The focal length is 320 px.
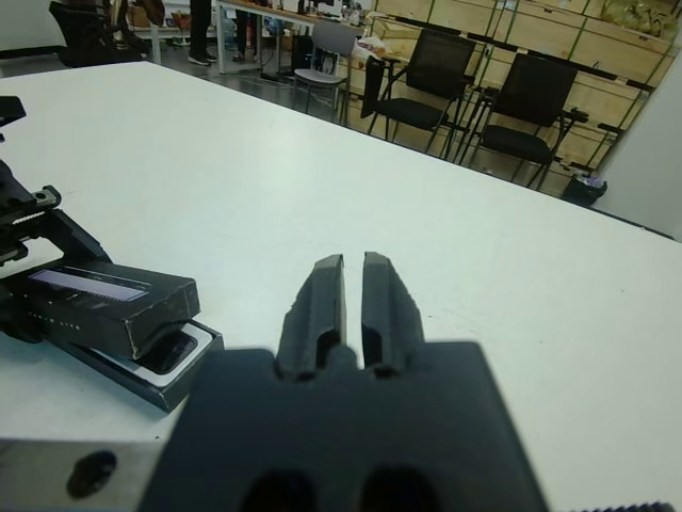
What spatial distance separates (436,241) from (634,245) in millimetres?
336

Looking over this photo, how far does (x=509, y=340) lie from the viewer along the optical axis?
0.278 m

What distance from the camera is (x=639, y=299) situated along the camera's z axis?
365 mm

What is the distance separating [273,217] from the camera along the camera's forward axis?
0.357 metres

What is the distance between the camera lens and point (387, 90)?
2226 millimetres

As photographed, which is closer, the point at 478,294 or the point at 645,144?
the point at 478,294

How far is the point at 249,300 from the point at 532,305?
0.273m

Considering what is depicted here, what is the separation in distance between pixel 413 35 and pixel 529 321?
8.984ft

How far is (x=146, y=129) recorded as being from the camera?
471 millimetres

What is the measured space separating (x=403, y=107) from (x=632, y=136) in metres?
1.486

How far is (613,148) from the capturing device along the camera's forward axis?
209.9 cm

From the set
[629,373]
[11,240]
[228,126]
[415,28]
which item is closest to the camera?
[11,240]

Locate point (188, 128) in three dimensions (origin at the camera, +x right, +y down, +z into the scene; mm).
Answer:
(-260, -231, 502)

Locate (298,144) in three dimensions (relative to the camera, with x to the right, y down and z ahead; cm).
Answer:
(-8.9, -21.5, 52.8)

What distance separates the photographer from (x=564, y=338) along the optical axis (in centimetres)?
29.3

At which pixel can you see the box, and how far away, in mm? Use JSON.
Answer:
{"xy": [160, 376], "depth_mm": 177}

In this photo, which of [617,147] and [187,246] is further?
[617,147]

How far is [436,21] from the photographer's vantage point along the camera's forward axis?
87.98 inches
